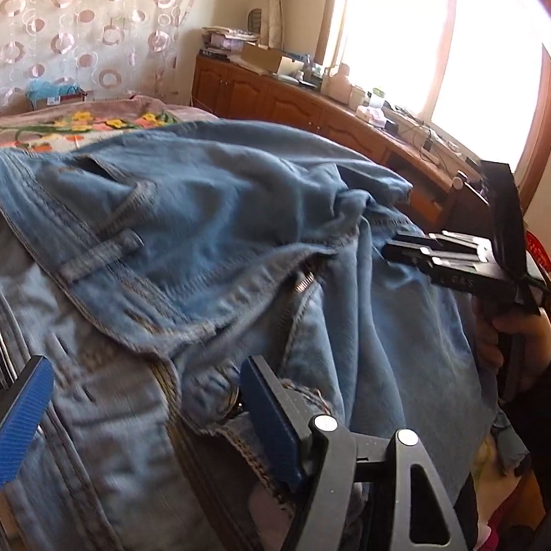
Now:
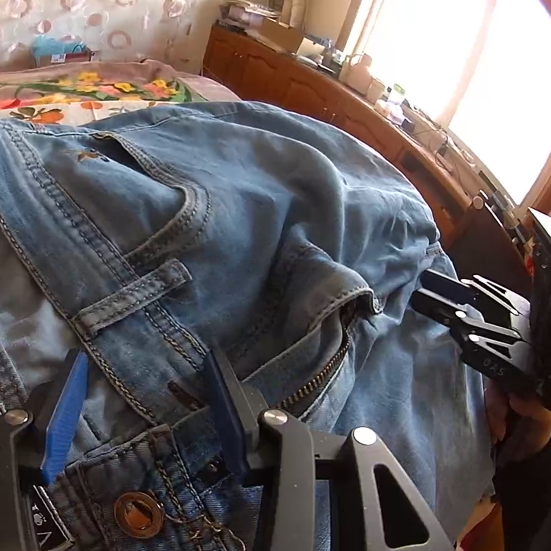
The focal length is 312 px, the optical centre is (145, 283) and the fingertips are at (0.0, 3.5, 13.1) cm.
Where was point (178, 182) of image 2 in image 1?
[135, 181]
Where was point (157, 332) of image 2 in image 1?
[116, 279]
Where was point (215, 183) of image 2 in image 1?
[165, 179]
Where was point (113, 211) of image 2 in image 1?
[84, 204]
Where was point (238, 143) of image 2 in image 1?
[193, 150]
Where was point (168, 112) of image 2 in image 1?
[136, 135]
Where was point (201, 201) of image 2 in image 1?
[150, 190]
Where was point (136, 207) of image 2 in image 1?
[101, 200]
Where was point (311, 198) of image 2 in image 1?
[261, 184]
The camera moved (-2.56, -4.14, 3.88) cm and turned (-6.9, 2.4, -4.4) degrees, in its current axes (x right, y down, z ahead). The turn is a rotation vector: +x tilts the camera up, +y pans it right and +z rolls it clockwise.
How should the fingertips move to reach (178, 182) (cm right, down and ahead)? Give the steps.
In image 1: (135, 181)
Lens distortion: small
Without the rotation = (135, 181) rotated by (6.9, -2.4, 4.4) degrees = (131, 136)
Disparity in x = 131 - 178 = -47 px
Pixels from centre = 131 - 145 = -14 px
Depth = (focal length * move right - pixels from centre * move ahead) / disparity = (312 * (-2.56) - (-14) * 3.88) / (-47) = (-798.72 - (-54.32)) / (-47) = -744.4 / (-47) = 15.8 cm
Right of the camera: about 1.7 cm
Down from the camera: about -5.4 cm
Offset = (right, down, depth) - fingertips = (1.7, -5.4, 15.8) - (0.0, 3.5, 13.1) = (1.7, -8.9, 2.7) cm
Between the fingers? no
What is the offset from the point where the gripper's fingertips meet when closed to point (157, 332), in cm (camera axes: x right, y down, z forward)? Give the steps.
In image 1: (116, 279)
Lens distortion: small
Without the rotation = (116, 279) rotated by (6.9, -2.4, 4.4) degrees = (104, 238)
Disparity in y = 238 - 332 = -94 px
Pixels from centre = 238 - 283 = -45 px
Depth = (focal length * move down - pixels from centre * move ahead) / disparity = (312 * (-4.14) - (-45) * 3.88) / (-94) = (-1291.68 - (-174.6)) / (-94) = -1117.08 / (-94) = 11.9 cm
Right of the camera = (x - centre x) * depth / focal length = (157 - 145) * 11.9 / 312 = 0.5 cm
Down from the camera = (y - centre y) * depth / focal length = (332 - 283) * 11.9 / 312 = 1.9 cm
Offset = (right, down, depth) - fingertips = (0.5, 1.9, 11.9) - (0.0, 3.5, 13.1) = (0.5, -1.6, -1.2) cm
Between the fingers? no
